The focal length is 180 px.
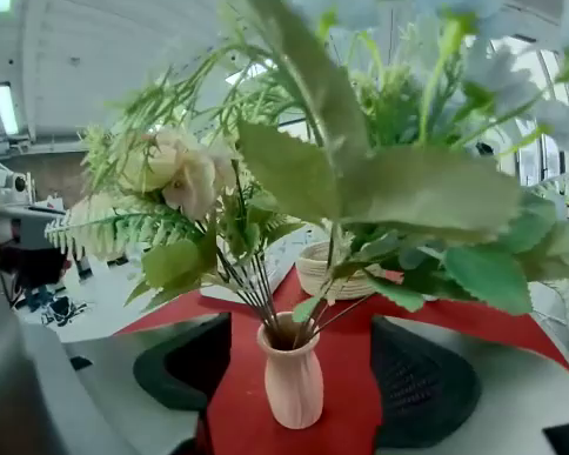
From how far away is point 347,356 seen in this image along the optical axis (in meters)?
0.219

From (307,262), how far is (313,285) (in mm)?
53

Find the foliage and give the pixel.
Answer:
[386,192]

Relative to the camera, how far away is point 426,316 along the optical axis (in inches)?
10.11

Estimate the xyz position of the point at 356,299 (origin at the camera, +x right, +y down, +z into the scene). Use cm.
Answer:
(15.4, 15.5, 34.9)

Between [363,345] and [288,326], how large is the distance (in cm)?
17.8

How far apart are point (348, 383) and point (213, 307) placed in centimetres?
31.7

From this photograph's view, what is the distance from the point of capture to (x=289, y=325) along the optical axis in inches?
5.70

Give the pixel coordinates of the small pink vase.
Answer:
(296,387)

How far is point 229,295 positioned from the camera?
39.4cm

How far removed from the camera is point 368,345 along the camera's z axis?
23.0 centimetres

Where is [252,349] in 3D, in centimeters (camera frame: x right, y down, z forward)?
(-5.5, 20.0, 25.7)

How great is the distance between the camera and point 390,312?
0.293 meters

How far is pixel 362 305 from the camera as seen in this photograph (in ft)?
1.080

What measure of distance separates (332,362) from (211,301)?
30.9 cm

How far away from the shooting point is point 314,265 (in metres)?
0.350
